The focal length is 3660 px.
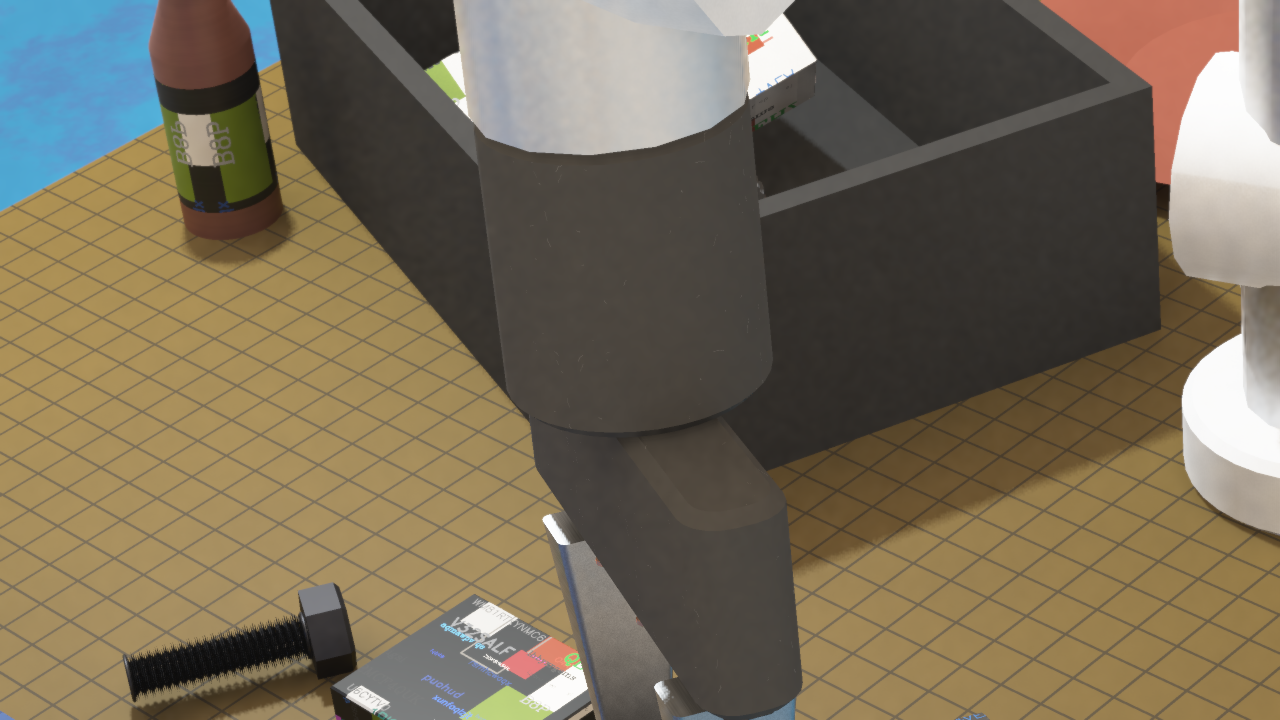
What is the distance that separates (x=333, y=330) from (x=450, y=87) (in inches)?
4.84

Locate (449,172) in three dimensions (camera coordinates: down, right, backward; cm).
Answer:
(-8.0, -8.1, -156.1)

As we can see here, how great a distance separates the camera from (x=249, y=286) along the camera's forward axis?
1690mm

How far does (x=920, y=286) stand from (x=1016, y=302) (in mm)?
50

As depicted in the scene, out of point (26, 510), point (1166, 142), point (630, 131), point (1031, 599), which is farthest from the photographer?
point (1166, 142)

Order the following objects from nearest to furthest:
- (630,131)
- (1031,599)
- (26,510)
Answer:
(630,131)
(1031,599)
(26,510)

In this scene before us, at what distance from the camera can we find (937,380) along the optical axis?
1.537 meters

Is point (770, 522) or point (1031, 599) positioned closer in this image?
point (770, 522)

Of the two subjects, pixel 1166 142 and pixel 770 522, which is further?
pixel 1166 142

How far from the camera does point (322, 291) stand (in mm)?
1679

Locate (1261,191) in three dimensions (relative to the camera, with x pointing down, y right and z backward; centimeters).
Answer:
(-6.3, 23.4, -137.9)

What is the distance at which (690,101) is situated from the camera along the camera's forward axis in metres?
0.860

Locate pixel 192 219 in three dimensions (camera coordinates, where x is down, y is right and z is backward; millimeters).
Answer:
(-66, -211, -1730)

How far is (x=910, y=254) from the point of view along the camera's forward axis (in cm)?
150.0

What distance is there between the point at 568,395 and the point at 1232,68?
22.90 inches

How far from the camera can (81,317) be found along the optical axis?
1.683 metres

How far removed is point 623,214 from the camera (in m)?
0.866

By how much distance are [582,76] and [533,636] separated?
22.73 inches

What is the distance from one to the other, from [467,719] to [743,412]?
0.208 meters

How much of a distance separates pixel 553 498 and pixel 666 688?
61.2 cm

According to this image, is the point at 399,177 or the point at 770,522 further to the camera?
the point at 399,177

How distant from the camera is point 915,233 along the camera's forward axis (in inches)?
58.89

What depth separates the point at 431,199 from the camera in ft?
5.253
